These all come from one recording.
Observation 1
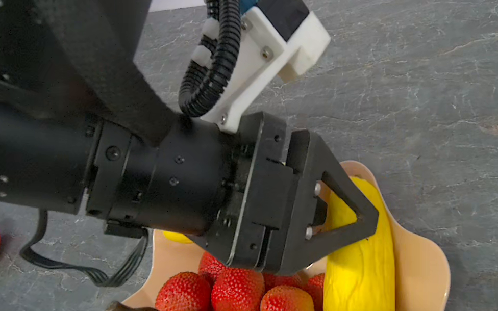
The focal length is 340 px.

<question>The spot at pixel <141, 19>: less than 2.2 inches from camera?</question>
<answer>No</answer>
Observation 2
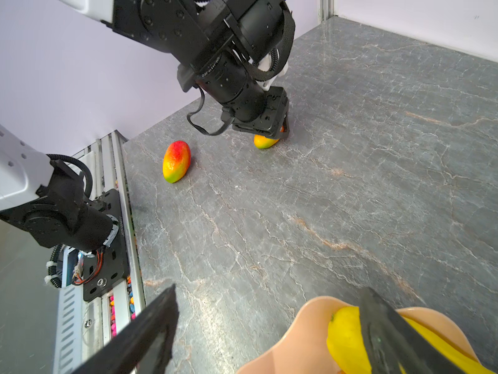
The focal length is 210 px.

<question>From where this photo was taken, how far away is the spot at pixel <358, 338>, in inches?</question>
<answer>Roughly 6.0 inches</answer>
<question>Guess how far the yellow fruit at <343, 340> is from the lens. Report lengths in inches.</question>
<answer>Roughly 6.2 inches</answer>
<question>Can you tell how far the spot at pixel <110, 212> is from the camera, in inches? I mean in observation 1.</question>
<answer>Roughly 6.0 inches</answer>
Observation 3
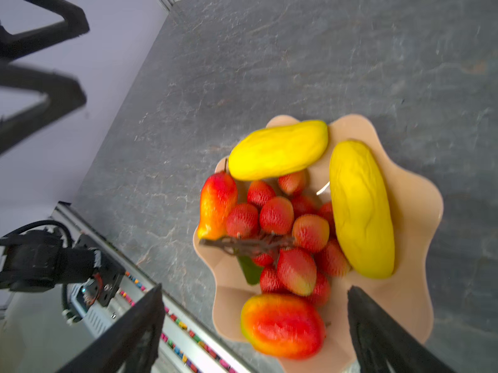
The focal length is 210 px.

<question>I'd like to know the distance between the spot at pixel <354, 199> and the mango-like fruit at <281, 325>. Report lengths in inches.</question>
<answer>Roughly 4.7 inches</answer>
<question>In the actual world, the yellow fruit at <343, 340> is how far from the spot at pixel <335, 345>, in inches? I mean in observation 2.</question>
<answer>Roughly 0.4 inches</answer>
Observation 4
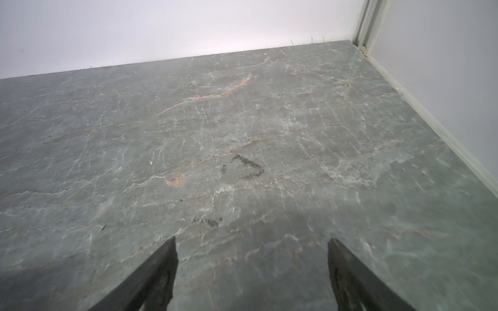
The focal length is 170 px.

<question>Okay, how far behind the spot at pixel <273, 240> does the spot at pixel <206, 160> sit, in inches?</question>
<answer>Roughly 2.3 inches</answer>
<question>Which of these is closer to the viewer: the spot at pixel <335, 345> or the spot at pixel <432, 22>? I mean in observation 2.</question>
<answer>The spot at pixel <335, 345></answer>
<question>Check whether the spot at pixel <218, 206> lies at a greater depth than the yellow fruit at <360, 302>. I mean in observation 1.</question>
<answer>No</answer>
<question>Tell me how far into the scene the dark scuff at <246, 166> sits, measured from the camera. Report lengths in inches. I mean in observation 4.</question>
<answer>Roughly 7.9 inches</answer>
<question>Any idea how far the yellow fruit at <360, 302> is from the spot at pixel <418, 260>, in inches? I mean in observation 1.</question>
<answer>Roughly 2.0 inches</answer>
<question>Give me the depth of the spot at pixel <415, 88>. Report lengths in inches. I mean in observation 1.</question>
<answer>Roughly 15.3 inches</answer>
